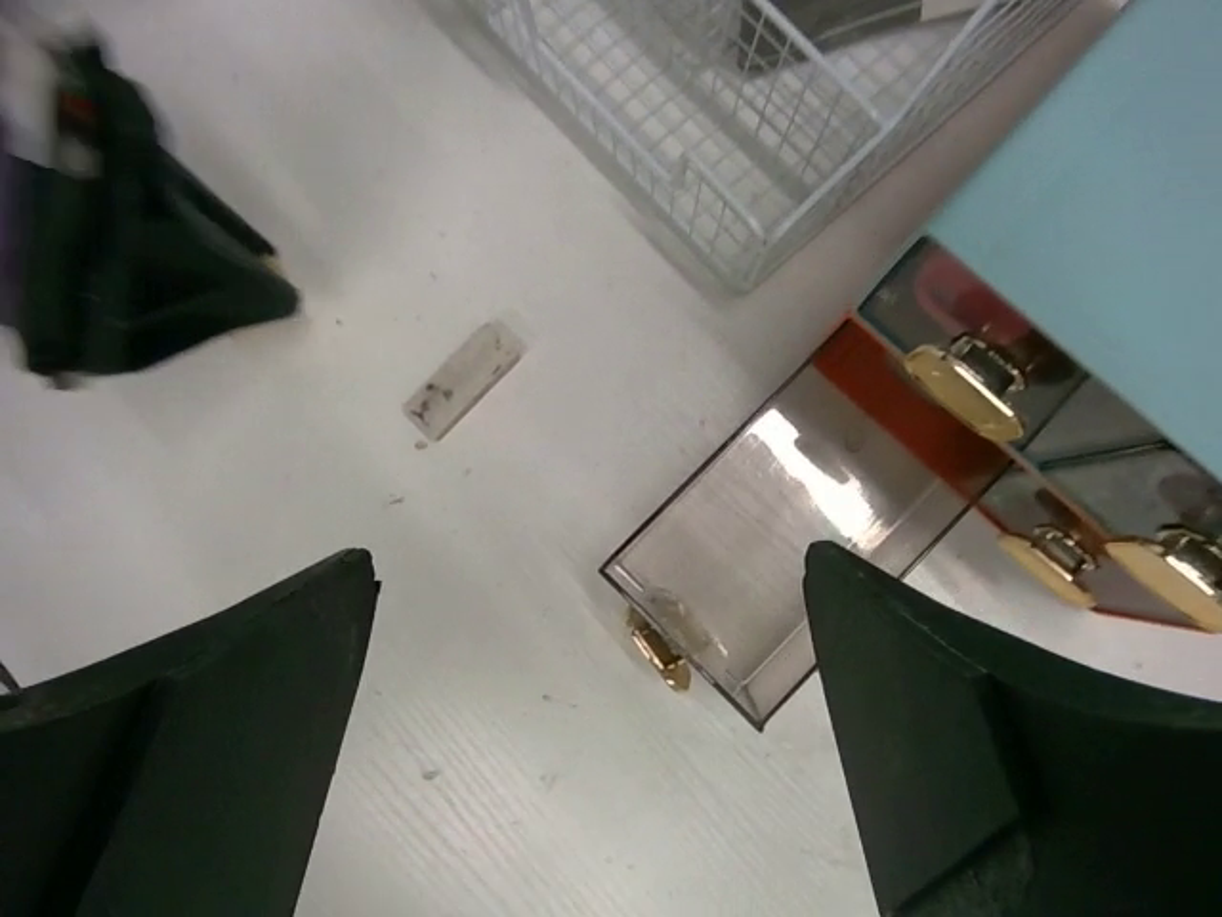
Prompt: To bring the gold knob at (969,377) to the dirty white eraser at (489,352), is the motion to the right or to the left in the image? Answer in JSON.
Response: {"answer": "left"}

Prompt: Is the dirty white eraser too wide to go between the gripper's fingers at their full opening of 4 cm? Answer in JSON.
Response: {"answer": false}

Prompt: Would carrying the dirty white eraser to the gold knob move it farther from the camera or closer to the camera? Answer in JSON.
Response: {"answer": "closer"}

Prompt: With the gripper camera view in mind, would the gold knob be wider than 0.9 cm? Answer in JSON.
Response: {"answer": true}

